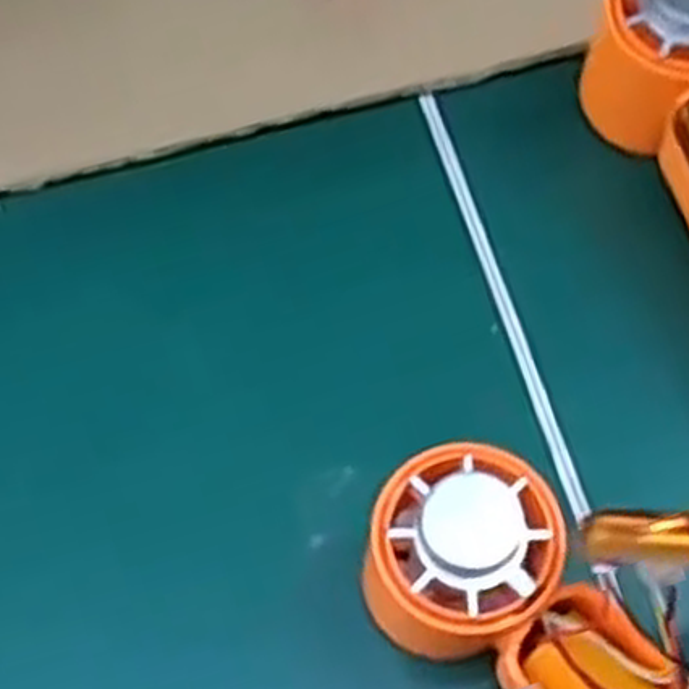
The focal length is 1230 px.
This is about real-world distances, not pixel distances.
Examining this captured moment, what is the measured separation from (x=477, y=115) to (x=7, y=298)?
0.492 ft

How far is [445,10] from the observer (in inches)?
15.48

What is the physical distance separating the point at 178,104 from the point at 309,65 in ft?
0.137

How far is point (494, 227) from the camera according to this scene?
36.4cm

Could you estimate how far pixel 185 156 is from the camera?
373mm

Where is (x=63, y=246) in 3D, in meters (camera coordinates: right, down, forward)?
(-0.081, -0.028, 0.362)

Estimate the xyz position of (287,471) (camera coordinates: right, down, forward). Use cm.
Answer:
(-1.6, 3.5, 33.4)

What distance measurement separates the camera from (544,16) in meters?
0.395

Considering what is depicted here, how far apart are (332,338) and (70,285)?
0.076 m

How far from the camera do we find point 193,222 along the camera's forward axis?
366 mm

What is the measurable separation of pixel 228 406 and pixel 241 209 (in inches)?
2.44

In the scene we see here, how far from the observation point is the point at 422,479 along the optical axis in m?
0.277

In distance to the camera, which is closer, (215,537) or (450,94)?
(215,537)

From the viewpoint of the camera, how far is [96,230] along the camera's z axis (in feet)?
1.193

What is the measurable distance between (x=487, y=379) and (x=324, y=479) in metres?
0.054

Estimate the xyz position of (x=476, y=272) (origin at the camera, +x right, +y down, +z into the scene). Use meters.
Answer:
(0.038, -0.021, 0.356)

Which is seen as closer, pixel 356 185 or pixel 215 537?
pixel 215 537

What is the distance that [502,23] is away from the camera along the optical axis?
1.285 feet

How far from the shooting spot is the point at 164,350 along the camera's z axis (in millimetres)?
351

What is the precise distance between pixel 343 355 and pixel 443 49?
105 mm

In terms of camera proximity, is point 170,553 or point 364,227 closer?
point 170,553
